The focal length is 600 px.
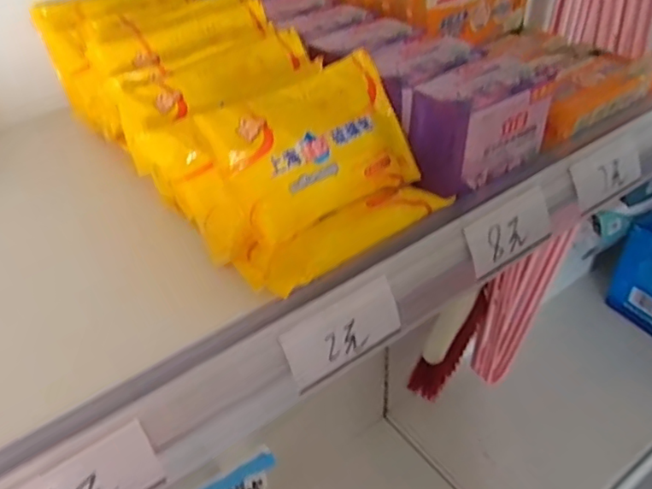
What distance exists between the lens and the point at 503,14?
480 mm

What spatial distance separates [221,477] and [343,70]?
2.234 ft

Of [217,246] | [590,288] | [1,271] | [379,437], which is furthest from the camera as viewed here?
[590,288]

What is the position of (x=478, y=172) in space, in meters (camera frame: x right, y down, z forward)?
(0.088, -0.041, 0.345)

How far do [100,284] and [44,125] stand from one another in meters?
0.126

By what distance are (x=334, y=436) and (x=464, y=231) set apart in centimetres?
94.3

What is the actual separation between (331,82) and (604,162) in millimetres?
219

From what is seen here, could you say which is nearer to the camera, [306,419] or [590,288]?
[306,419]

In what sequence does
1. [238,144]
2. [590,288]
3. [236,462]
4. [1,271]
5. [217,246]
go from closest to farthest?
1. [238,144]
2. [217,246]
3. [1,271]
4. [236,462]
5. [590,288]

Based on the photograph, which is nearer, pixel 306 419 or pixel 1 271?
pixel 1 271

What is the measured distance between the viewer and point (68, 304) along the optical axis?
463mm

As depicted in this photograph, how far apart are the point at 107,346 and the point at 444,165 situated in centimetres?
29.4

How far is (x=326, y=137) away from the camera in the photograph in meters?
0.309

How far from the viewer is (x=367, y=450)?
1216mm

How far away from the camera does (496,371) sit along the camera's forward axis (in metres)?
1.147

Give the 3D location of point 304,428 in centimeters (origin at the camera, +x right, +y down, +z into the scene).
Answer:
(-4.3, 37.0, 121.0)

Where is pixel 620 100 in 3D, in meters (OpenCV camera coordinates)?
(0.210, -0.102, 0.428)

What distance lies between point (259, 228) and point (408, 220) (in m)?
0.083

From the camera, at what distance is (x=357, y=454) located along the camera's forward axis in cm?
121.9

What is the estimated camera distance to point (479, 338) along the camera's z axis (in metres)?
1.104

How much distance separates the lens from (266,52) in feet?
1.166

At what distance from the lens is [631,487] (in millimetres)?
1200

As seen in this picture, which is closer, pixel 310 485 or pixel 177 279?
pixel 177 279
